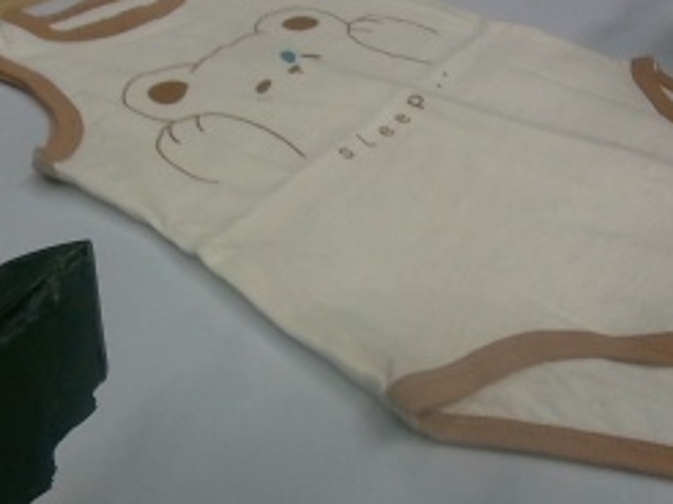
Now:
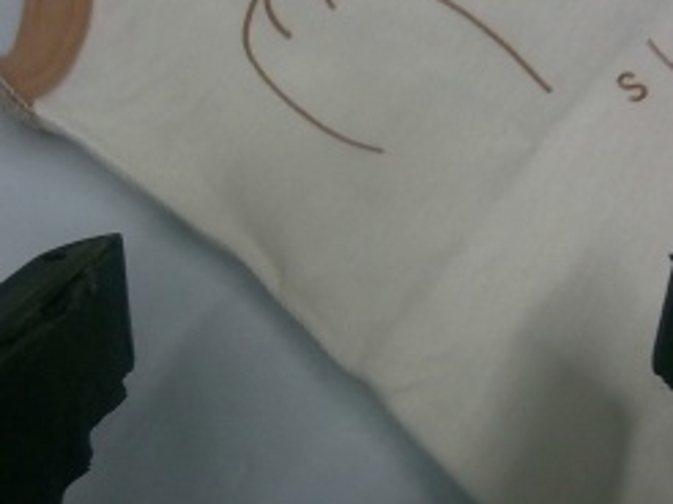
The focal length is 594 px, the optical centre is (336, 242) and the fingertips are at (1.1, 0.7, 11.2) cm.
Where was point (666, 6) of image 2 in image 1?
[368, 121]
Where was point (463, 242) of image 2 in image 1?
[250, 210]
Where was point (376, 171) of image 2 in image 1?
[214, 189]
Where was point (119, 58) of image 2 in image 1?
[95, 151]
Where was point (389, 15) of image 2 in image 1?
[230, 132]
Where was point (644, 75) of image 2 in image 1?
[353, 148]
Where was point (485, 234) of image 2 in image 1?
[261, 207]
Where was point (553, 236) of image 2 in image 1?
[294, 207]
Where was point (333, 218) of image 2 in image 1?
[191, 205]
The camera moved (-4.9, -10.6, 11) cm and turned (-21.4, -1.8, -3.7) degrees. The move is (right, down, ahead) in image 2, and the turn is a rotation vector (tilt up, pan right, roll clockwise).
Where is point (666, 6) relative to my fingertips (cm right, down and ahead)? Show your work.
Same point in image 1: (368, 121)
Lens distortion: small
Corrected for the turn = (368, 121) rotated by (21.4, 1.8, 3.7) degrees = (411, -139)
Parallax in x = 411 - 666 = -255 px
Pixels from centre = 411 - 336 = 75 px
Depth = (focal length * move right - pixels from centre * move ahead) / parallax = (594 * (-4.9) - 75 * 11) / (-255) = (-2910.6 - 825) / (-255) = -3735.6 / (-255) = 14.6 cm
Right of the camera = (x - centre x) * depth / focal length = (666 - 336) * 14.6 / 594 = 8.1 cm
Down from the camera = (y - centre y) * depth / focal length = (6 - 242) * 14.6 / 594 = -5.8 cm
From the fingertips = (right, down, depth) - fingertips = (8.1, -5.8, 14.6) - (1.1, 0.7, 11.2) = (7.0, -6.5, 3.4) cm
Would the fingertips close on that exact spot? no
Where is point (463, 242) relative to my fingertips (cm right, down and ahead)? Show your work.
Same point in image 1: (250, 210)
Lens distortion: small
Corrected for the turn = (250, 210) rotated by (21.4, 1.8, 3.7) degrees = (272, -33)
Parallax in y = -33 - 242 = -275 px
Pixels from centre = -33 - 242 = -275 px
Depth = (focal length * move down - pixels from centre * move ahead) / parallax = (594 * (-10.6) - (-275) * 11) / (-275) = (-6296.4 - (-3025)) / (-275) = -3271.4 / (-275) = 11.9 cm
Right of the camera = (x - centre x) * depth / focal length = (463 - 336) * 11.9 / 594 = 2.5 cm
Down from the camera = (y - centre y) * depth / focal length = (242 - 242) * 11.9 / 594 = 0.0 cm
From the fingertips = (right, down, depth) - fingertips = (2.5, 0.0, 11.9) - (1.1, 0.7, 11.2) = (1.4, -0.7, 0.7) cm
Would the fingertips close on that exact spot? maybe
